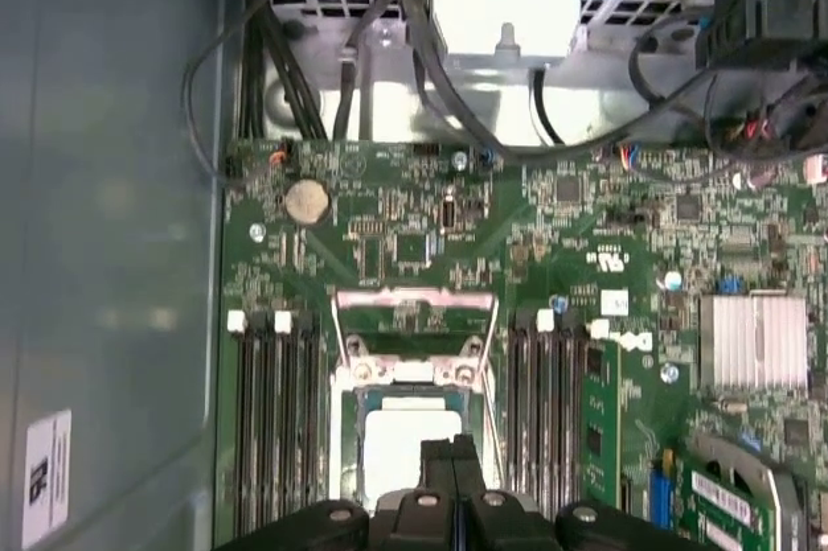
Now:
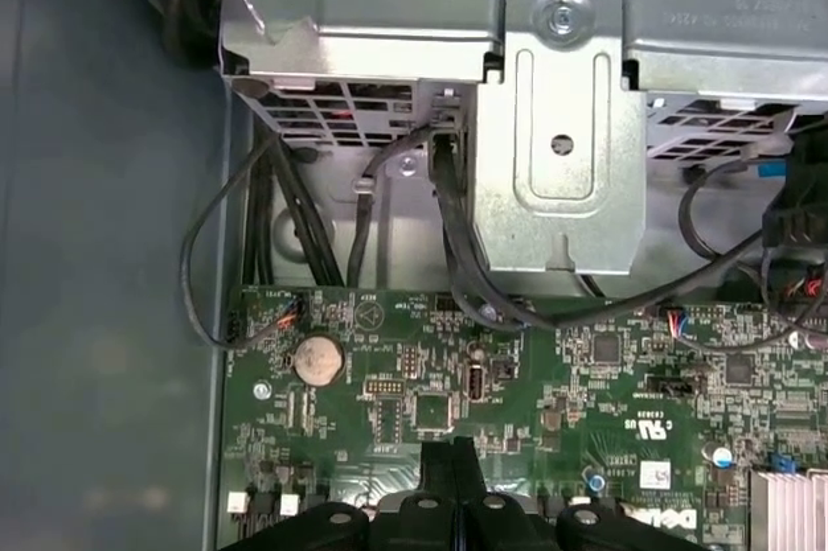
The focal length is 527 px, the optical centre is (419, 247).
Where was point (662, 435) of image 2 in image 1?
[620, 267]
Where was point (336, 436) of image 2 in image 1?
[325, 272]
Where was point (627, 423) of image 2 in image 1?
[588, 257]
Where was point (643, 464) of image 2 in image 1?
[603, 293]
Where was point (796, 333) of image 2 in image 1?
[739, 174]
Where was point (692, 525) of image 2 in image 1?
[648, 347]
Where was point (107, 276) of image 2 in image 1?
[122, 53]
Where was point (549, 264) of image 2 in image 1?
[499, 47]
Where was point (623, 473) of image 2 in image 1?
[586, 301]
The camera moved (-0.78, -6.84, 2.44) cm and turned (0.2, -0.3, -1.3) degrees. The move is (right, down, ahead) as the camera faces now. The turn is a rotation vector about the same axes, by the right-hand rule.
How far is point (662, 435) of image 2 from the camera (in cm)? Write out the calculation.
Match in image 1: (620, 267)
Lens distortion: small
Corrected for the turn = (620, 267) rotated by (-0.2, 0.3, 1.3) degrees = (623, 273)
Shift in y = 273 - 435 = -162 px
Pixels from centre = 273 - 247 = 26 px
Depth = (focal length × move down - pixels from centre × move ahead) / shift = (527 × (-6.84) - 26 × 2.44) / (-162) = (-3604.68 - 63.44) / (-162) = -3668.12 / (-162) = 22.6 cm
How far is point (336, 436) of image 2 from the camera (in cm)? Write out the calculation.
Match in image 1: (325, 272)
Lens distortion: small
Corrected for the turn = (325, 272) rotated by (-0.2, 0.3, 1.3) degrees = (327, 272)
Shift in y = 272 - 436 = -164 px
Pixels from centre = 272 - 247 = 25 px
Depth = (focal length × move down - pixels from centre × move ahead) / shift = (527 × (-6.84) - 25 × 2.44) / (-164) = (-3604.68 - 61) / (-164) = -3665.68 / (-164) = 22.4 cm
